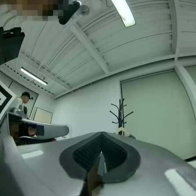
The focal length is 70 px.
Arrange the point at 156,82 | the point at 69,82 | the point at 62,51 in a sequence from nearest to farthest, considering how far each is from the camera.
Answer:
1. the point at 156,82
2. the point at 62,51
3. the point at 69,82

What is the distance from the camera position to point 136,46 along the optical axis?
123.0 cm

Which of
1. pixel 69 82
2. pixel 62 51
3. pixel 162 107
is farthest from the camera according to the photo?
pixel 69 82

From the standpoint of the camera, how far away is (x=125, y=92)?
1.73m

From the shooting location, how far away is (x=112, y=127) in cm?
136.1

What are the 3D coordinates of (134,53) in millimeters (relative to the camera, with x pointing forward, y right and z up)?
(1403, 929, 1169)

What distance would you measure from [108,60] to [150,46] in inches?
46.69

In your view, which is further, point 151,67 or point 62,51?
point 62,51

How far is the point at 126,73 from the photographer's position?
176.0 centimetres

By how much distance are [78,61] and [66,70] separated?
0.70 meters

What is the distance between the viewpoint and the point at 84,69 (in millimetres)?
2173

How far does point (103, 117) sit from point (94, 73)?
5.006 feet

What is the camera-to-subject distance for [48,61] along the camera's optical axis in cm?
188.4

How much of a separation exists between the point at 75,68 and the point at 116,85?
1.46m

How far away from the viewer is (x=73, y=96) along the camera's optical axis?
2.93 m

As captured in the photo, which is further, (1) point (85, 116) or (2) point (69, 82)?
(2) point (69, 82)

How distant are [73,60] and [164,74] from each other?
8.669ft

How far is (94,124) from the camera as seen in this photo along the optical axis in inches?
66.92

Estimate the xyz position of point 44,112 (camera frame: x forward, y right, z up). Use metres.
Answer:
(3.419, -3.170, -0.814)

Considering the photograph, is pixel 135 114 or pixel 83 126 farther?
pixel 83 126

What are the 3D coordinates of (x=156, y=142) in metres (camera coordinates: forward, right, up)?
(0.825, 1.083, -0.836)

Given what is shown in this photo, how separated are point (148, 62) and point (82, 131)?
2630mm

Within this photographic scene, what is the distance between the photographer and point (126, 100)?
161.2 centimetres
